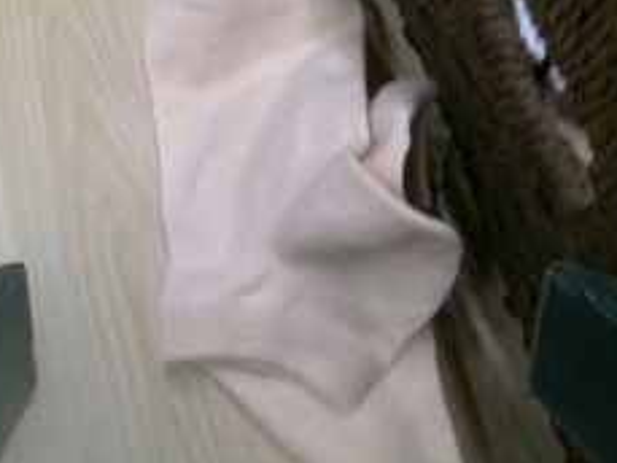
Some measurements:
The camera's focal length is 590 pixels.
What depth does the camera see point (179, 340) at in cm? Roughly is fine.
18 cm.
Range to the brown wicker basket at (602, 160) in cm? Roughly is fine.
12 cm.
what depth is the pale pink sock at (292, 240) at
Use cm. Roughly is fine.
17 cm.
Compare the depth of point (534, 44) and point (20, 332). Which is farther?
Point (534, 44).
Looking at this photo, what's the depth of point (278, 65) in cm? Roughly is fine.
21 cm.
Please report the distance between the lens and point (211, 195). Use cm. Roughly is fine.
20 cm.
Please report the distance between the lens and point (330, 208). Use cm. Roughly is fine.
16 cm.
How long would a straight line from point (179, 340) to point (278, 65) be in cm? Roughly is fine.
10 cm.
